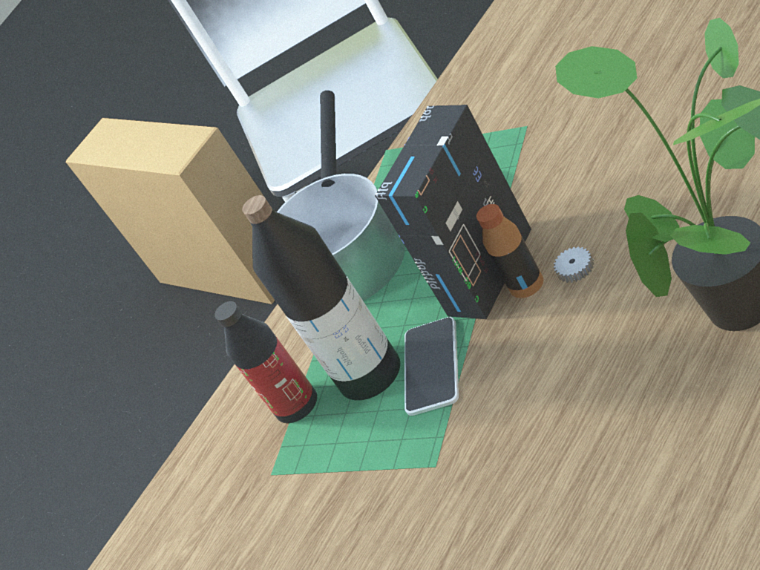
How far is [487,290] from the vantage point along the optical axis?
1.785m

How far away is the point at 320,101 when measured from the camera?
207.1 centimetres

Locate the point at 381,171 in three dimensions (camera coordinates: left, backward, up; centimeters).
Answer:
(-0.3, -209.9, 16.8)

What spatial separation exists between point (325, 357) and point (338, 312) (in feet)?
0.241

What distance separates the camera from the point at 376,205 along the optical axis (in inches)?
74.25

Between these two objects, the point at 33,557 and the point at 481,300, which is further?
the point at 33,557

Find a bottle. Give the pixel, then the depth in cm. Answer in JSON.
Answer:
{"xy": [320, 302], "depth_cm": 167.2}

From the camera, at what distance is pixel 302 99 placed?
327.9cm

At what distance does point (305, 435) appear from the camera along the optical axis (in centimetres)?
178.8

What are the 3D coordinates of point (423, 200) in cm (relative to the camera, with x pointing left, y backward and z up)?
(-5.1, -166.2, 9.9)

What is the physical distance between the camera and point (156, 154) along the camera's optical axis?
3.382 metres

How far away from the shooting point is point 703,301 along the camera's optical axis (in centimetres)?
157.0

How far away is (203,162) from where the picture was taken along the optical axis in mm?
3332

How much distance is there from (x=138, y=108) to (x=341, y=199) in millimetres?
2693

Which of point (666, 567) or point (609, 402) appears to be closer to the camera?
point (666, 567)

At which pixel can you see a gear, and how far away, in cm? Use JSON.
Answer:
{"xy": [574, 264], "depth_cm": 176.9}

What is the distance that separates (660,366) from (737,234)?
219mm

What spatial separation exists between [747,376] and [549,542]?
284 mm

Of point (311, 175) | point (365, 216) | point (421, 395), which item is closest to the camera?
point (421, 395)
